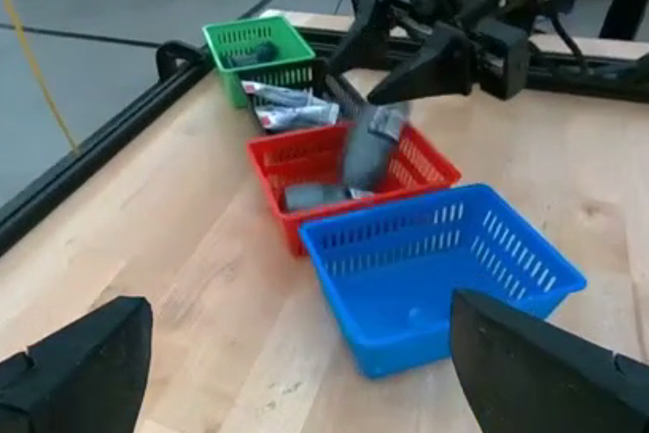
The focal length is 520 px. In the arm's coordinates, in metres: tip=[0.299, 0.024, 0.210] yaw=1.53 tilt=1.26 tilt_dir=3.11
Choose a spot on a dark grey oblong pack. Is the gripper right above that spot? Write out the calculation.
Dark grey oblong pack: at (373, 148)
Spot straight below the gripper: below the picture
Gap right in the picture: about 0.087 m
Gap up in the picture: about 0.304 m
Picture right, in the arm's axes = (cos(yaw), sin(yaw)) = (cos(1.53), sin(1.53)) = (0.041, 0.999)
Picture up, in the arm's axes = (-sin(yaw), cos(yaw)) = (-0.999, 0.041)
Move = gap right * picture right + gap up * picture up = 0.087 * (0.041, 0.999) + 0.304 * (-0.999, 0.041) = (-0.300, 0.099) m
Target = tip + move = (0.299, 0.024) + (-0.300, 0.099) = (-0.001, 0.123) m
Length of the move = sqrt((-0.300)^2 + 0.099^2) = 0.316 m
Lined up (within 0.02 m)? 0.316 >= 0.02, so no
